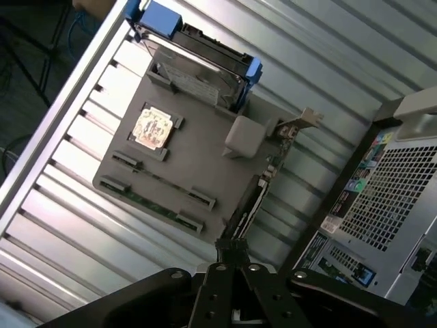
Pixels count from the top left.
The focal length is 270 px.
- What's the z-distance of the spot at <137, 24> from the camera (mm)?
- about 214 mm
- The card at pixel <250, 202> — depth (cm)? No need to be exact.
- about 29 cm
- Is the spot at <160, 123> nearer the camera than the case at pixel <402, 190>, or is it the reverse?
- the case at pixel <402, 190>
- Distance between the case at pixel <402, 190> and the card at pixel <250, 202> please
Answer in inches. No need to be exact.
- about 6 in
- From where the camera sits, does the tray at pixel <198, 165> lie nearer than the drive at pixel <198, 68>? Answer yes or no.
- no
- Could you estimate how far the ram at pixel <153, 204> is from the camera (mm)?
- about 351 mm
